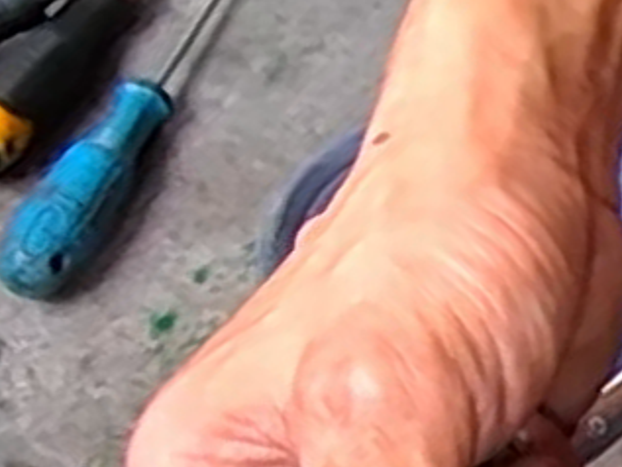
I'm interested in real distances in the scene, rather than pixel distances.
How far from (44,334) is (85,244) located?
33mm

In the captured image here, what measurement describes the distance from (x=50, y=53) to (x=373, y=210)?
0.950 ft

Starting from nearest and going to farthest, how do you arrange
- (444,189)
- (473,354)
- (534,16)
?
(473,354) → (444,189) → (534,16)

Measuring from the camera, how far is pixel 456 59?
255 millimetres

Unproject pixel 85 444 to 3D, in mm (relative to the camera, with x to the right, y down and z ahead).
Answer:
(-70, 66, 430)

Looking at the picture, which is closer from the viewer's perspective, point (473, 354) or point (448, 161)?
point (473, 354)

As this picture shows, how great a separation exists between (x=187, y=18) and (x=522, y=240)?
34.7cm

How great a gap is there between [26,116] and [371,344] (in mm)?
311

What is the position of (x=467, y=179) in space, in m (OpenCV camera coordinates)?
(0.027, -0.009, 0.239)

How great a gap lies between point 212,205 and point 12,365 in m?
0.09

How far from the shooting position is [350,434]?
0.21m

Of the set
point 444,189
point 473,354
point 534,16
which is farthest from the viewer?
point 534,16

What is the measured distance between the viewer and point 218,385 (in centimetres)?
23.7

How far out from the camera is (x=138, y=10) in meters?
0.55

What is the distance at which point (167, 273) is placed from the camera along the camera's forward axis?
474mm

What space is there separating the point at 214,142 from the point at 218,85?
0.03 metres

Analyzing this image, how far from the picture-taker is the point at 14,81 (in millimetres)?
492

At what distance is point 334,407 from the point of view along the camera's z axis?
8.27 inches

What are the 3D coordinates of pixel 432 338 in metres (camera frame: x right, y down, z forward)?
(0.019, 0.016, 0.213)

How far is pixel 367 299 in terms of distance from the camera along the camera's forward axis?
8.67 inches

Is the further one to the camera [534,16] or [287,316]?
[534,16]

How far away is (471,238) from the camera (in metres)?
0.23

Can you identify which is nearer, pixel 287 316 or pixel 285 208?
pixel 287 316
